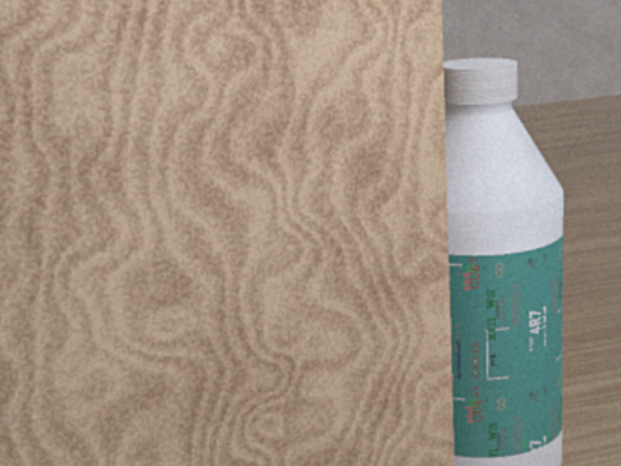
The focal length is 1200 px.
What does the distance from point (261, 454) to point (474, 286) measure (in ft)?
0.398

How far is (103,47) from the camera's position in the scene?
310mm

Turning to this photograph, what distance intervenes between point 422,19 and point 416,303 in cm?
8.8

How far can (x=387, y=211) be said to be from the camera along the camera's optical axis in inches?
14.50

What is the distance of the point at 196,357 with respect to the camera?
0.343 metres

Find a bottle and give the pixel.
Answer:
(502, 285)

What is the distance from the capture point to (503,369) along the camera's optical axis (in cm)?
45.2

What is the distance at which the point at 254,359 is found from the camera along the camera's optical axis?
35.3 cm

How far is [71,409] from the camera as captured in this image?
32.5 cm

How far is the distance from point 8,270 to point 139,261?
0.036m

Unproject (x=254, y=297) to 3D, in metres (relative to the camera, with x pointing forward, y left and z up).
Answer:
(0.349, 0.016, -0.019)

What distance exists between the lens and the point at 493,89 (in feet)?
1.449

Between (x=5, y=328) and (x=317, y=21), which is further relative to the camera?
(x=317, y=21)

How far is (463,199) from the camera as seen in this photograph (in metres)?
0.439

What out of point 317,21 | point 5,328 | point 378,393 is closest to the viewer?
point 5,328

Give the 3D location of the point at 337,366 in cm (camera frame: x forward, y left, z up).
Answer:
(37.0, -0.8, -4.1)

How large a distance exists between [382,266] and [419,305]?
21mm
